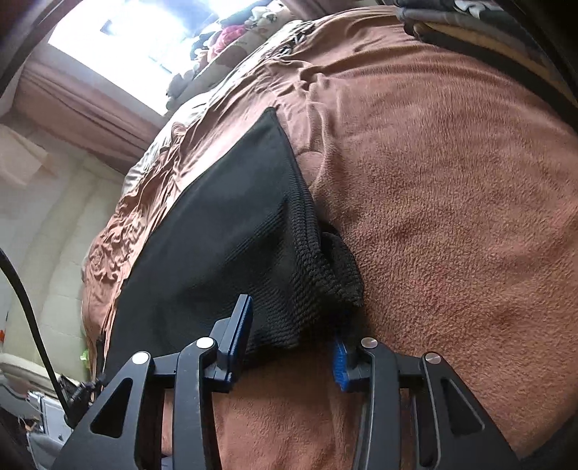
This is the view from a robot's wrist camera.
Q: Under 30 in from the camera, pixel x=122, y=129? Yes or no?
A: No.
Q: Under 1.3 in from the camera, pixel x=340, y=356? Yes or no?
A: No.
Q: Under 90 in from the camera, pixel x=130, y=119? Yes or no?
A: Yes.
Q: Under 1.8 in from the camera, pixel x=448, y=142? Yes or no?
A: No.
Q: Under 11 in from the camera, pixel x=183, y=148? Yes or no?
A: No.
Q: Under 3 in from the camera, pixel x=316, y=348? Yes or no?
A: No.
